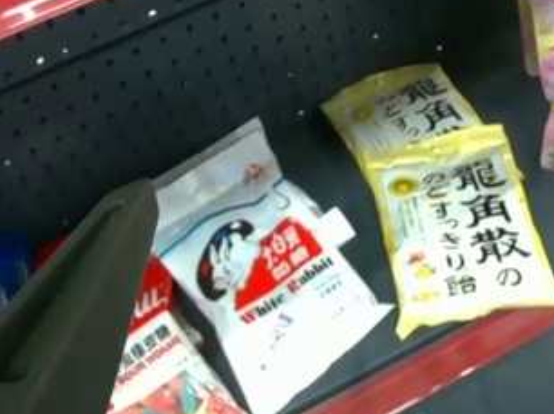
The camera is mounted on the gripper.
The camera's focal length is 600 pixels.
For the yellow candy bag located at (460, 235), is its width over 20 cm? (Y/N)

N

